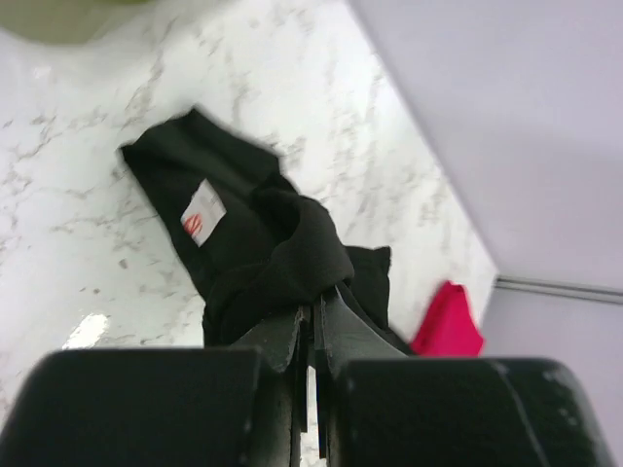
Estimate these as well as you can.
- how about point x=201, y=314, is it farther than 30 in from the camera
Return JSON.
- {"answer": false}
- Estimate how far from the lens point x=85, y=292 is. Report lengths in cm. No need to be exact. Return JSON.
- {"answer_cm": 35}
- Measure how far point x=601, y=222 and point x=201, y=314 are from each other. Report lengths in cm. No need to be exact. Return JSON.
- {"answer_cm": 71}
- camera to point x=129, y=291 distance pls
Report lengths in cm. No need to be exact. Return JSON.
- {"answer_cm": 38}
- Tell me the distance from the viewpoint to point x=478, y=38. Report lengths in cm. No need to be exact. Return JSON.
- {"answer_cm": 52}
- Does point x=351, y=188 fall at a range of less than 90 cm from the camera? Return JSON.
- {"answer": true}
